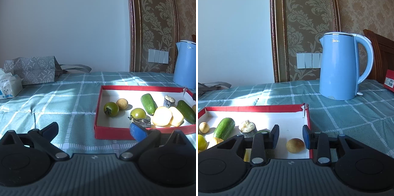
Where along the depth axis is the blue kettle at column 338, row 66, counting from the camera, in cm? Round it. 34
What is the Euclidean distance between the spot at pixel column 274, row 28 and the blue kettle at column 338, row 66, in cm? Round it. 40
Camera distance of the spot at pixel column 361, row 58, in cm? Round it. 68
